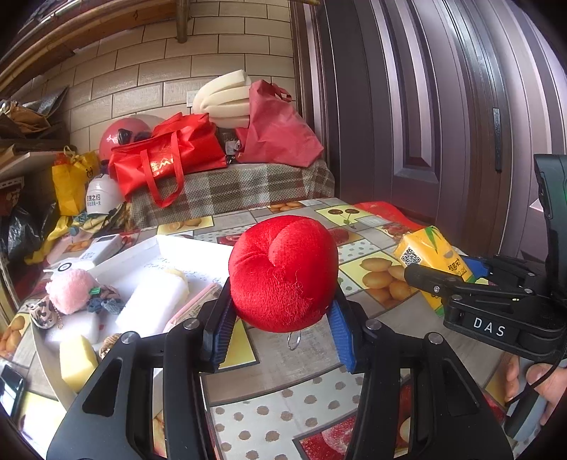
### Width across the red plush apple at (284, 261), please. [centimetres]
Approx. 5.1 cm.

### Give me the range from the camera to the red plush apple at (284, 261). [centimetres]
Approx. 9.2 cm.

